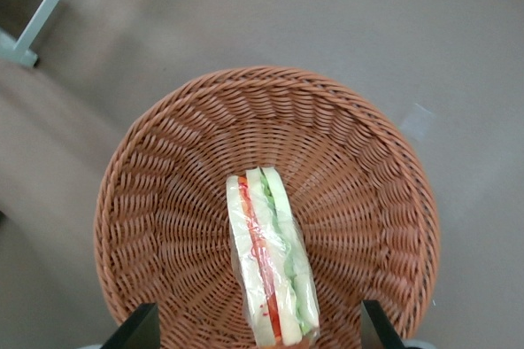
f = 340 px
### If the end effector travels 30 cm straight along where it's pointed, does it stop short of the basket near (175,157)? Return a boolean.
false

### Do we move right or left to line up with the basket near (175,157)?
left

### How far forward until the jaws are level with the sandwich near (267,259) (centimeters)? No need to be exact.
8 cm

